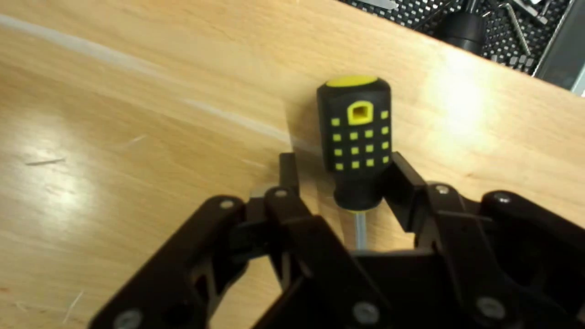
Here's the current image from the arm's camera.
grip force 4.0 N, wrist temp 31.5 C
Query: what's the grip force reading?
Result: 4.0 N
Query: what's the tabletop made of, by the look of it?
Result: Wood, or a wood-look surface
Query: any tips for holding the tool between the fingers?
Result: Grip it firmly around the handle and keep the metal shaft clear of the fingers.
Query: Find the depth of the spot at (356, 137).
Result: 15.4cm
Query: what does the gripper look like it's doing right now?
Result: It seems to be gripping or picking up a hand tool by its handle over a table.
